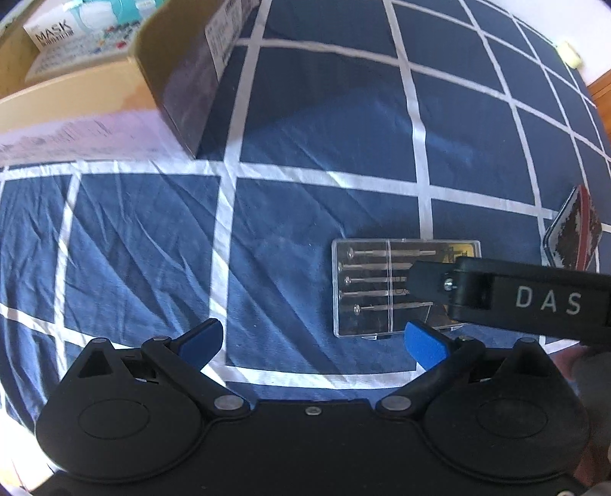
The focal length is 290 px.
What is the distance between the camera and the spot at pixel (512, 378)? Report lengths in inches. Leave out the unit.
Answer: 2.4
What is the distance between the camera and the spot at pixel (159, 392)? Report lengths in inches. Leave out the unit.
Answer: 2.4
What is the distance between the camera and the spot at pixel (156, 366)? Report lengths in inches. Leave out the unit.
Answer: 3.0
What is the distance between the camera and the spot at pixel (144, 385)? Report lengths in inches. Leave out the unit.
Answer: 2.4
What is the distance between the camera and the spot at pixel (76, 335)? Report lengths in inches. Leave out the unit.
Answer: 7.5
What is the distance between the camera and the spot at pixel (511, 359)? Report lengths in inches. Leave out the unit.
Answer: 2.9
